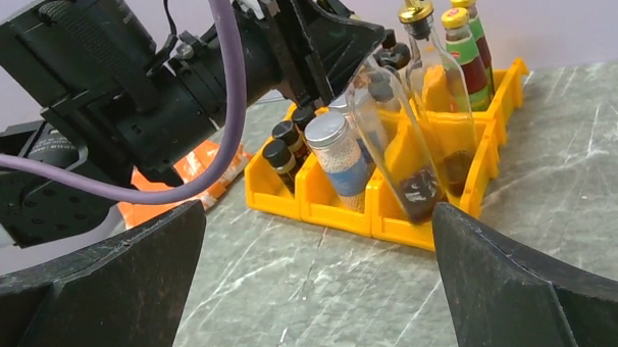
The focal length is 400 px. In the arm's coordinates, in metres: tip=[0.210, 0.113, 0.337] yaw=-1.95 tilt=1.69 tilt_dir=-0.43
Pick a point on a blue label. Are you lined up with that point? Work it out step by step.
Blue label: pixel (348, 182)
Where the gripper would land if lowered straight down: below the image
Gap right in the image ≈ -0.086 m
Gap up in the image ≈ 0.289 m
Image right, in the arm's axes = (cos(yaw), sin(yaw)) = (cos(-1.95), sin(-1.95)) = (-0.370, -0.929)
Image up, in the arm's axes = (-sin(yaw), cos(yaw)) = (0.929, -0.370)
Move = gap right · image right + gap up · image up = -0.086 · (-0.370, -0.929) + 0.289 · (0.929, -0.370) = (0.300, -0.027) m
Target = tip + move = (0.210, 0.113) + (0.300, -0.027) = (0.510, 0.086) m
Distance to move = √(0.300² + (-0.027)²) = 0.301 m
Lined up (within 0.02 m)? 0.301 ≥ 0.02, so no
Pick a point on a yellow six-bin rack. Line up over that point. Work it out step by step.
Yellow six-bin rack: pixel (314, 204)
Where the gripper would land if lowered straight down: below the image
Gap right in the image ≈ -0.148 m
Gap up in the image ≈ 0.288 m
Image right, in the arm's axes = (cos(yaw), sin(yaw)) = (cos(-1.95), sin(-1.95)) = (-0.370, -0.929)
Image up, in the arm's axes = (-sin(yaw), cos(yaw)) = (0.929, -0.370)
Move = gap right · image right + gap up · image up = -0.148 · (-0.370, -0.929) + 0.288 · (0.929, -0.370) = (0.322, 0.031) m
Target = tip + move = (0.210, 0.113) + (0.322, 0.031) = (0.532, 0.144) m
Distance to move = √(0.322² + 0.031²) = 0.323 m
Lined up to begin with (within 0.02 m)? 0.323 ≥ 0.02, so no
